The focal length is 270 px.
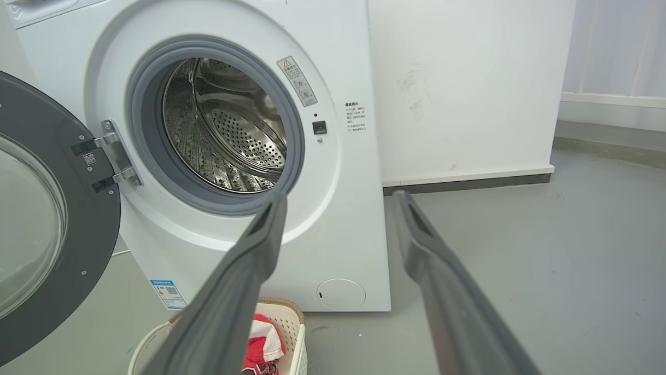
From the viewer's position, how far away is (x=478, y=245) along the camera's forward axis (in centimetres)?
83.2

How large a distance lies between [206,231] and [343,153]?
36.8cm

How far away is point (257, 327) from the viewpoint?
56.6cm

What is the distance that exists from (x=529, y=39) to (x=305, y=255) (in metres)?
0.996

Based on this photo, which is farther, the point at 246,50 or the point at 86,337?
the point at 86,337

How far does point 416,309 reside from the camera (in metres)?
0.664

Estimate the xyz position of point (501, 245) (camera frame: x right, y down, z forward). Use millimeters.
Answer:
(513, 177, 812)

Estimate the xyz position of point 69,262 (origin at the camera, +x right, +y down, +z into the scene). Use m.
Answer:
(-0.459, 0.131, 0.454)

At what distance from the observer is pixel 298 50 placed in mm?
408

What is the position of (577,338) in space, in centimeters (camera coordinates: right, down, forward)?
(51.2, 31.7, 53.7)

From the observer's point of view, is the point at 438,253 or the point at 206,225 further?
the point at 206,225

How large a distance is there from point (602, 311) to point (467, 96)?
73.0cm

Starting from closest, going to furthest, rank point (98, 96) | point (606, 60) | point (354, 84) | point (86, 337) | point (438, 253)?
point (438, 253) < point (354, 84) < point (98, 96) < point (86, 337) < point (606, 60)

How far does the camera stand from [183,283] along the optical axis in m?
0.673

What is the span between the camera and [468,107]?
0.970m

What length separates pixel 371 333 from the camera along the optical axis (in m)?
0.629

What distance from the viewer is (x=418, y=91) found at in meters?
0.966

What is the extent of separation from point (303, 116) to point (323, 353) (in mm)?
517

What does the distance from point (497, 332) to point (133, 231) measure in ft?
2.442

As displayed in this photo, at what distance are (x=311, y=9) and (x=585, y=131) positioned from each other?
1.694 metres

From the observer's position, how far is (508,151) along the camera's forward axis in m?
1.034

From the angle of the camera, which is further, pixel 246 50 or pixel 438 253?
pixel 246 50

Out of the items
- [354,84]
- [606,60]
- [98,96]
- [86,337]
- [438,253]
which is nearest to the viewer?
[438,253]
